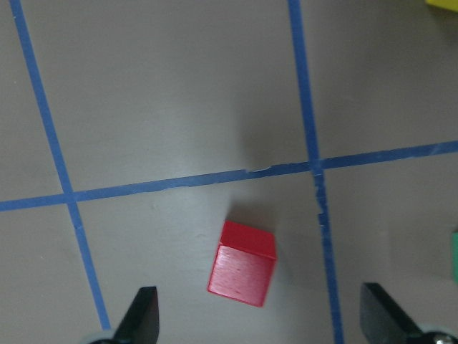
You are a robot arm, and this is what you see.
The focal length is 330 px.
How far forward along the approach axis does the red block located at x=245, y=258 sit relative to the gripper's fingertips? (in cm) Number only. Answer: 9.0
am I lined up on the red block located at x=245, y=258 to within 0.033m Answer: yes
